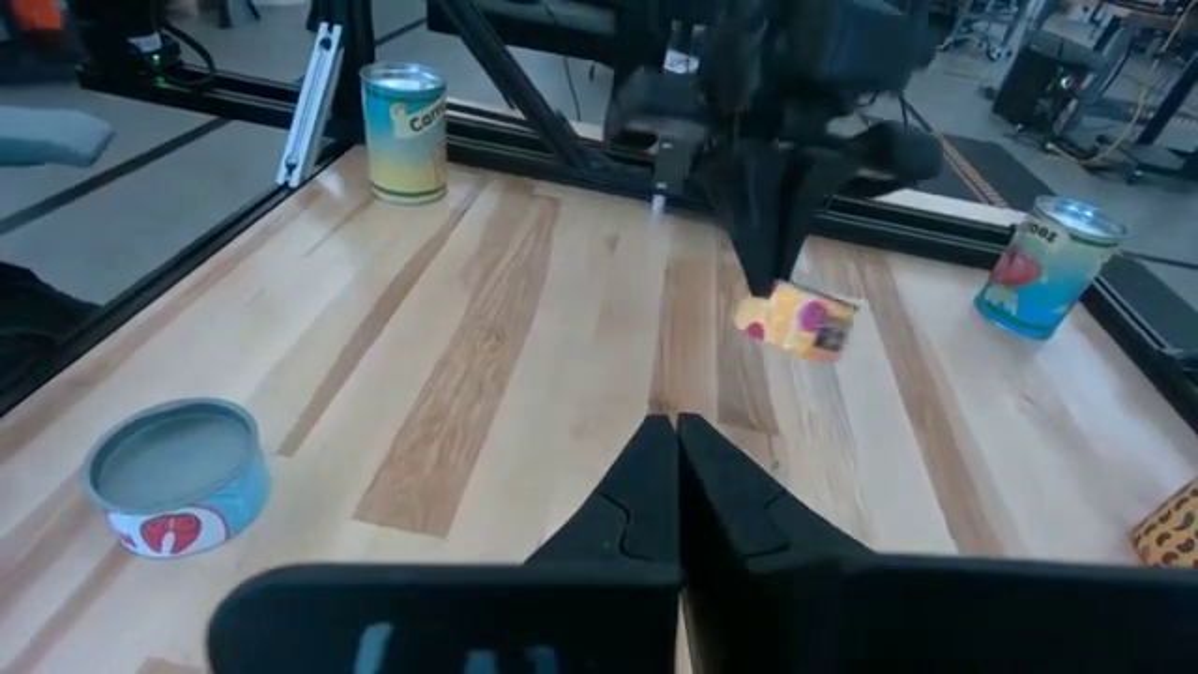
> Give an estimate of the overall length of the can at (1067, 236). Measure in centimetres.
11.2 cm or so.
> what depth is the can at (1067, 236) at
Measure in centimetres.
Maybe 46.8 cm.
